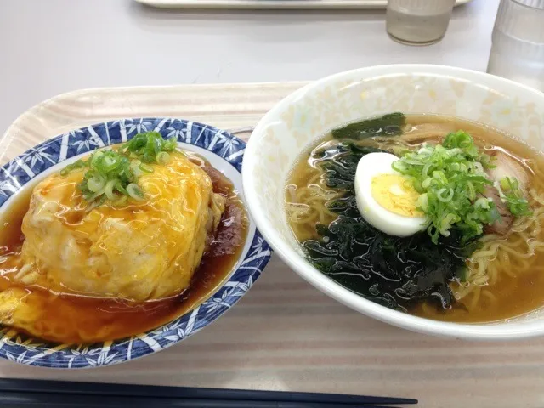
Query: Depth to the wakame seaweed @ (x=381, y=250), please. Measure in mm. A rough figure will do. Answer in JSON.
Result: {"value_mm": 420}
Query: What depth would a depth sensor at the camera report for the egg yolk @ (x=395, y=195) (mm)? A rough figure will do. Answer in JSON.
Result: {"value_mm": 430}
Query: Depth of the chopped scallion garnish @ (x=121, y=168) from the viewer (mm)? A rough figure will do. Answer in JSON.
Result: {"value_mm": 428}
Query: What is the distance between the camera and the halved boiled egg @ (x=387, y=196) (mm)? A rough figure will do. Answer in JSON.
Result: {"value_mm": 430}
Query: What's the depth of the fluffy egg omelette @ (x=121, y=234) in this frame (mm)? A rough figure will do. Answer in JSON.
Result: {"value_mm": 411}
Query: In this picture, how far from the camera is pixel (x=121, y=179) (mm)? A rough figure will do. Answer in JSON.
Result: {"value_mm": 426}
